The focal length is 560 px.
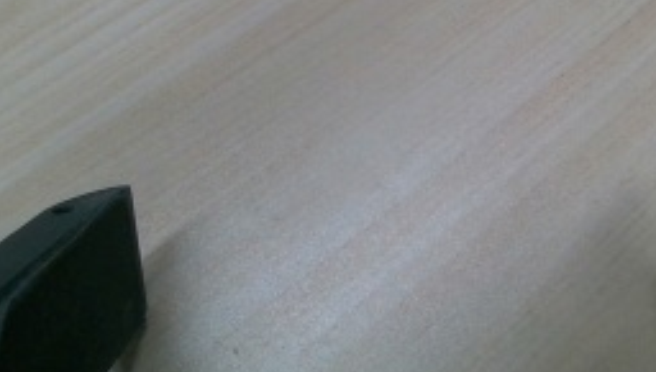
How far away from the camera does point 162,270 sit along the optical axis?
106mm

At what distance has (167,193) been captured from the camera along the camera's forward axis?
112mm

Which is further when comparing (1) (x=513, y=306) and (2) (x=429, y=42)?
(2) (x=429, y=42)

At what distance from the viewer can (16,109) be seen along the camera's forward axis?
123 mm

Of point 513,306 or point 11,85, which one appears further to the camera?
point 11,85

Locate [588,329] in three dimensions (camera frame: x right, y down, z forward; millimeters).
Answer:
(46, 25, 96)

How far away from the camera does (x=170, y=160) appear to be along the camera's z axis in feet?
0.378

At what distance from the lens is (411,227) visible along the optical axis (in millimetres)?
106

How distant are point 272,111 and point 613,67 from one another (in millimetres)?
76

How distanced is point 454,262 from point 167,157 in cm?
6.1

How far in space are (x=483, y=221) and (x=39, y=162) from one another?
90 millimetres

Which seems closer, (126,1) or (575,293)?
(575,293)

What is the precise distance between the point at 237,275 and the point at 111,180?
0.034 meters

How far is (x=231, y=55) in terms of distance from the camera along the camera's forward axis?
0.126 metres

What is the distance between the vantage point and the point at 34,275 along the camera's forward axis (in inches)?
2.50

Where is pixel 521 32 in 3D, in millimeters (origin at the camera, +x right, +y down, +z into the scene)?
(44, -35, 125)

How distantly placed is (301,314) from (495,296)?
35mm

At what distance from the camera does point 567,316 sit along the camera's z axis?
98 millimetres

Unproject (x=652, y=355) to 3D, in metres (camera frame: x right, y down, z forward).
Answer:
(0.056, 0.029, 0.094)

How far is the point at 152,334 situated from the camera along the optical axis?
3.96 inches

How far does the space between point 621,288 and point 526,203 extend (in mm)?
23
